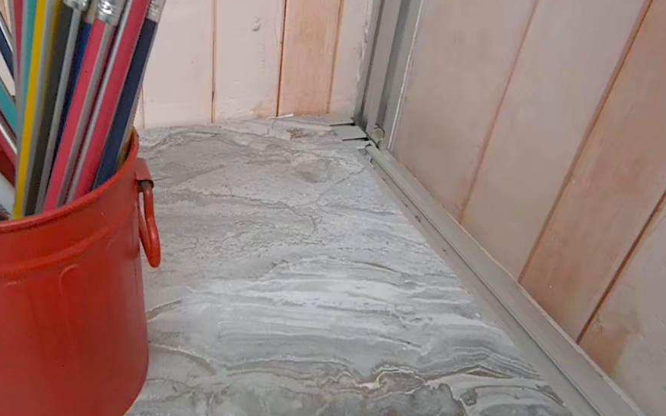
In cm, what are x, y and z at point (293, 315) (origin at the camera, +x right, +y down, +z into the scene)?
(-2.5, 5.6, 29.2)

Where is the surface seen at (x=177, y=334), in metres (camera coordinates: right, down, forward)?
(-0.084, 0.063, 0.262)

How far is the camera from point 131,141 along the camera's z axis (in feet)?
0.605

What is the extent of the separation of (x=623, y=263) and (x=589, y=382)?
0.243 feet

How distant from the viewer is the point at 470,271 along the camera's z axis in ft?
1.161

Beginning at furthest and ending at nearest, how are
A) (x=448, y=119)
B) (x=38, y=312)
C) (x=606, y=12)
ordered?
(x=448, y=119)
(x=606, y=12)
(x=38, y=312)

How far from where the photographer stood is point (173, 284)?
0.292 metres

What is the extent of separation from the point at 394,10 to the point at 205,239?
0.898ft

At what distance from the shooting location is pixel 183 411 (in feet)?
0.749

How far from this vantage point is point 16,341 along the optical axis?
16.2cm

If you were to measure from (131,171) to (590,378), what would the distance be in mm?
248

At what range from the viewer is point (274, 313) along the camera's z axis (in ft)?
0.949

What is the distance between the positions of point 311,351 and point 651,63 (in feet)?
0.736

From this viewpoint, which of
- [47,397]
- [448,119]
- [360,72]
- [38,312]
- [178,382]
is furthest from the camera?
[360,72]

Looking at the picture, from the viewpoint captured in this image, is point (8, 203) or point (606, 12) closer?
point (8, 203)

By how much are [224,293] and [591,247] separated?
0.720 feet

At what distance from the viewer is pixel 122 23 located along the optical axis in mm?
151

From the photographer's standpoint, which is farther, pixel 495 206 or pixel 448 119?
pixel 448 119

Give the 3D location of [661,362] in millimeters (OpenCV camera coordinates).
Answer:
(164, 76, 326)

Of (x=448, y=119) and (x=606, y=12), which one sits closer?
(x=606, y=12)

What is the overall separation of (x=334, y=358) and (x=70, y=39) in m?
0.194

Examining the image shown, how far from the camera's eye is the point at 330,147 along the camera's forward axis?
45.9 cm

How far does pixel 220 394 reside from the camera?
0.790 feet
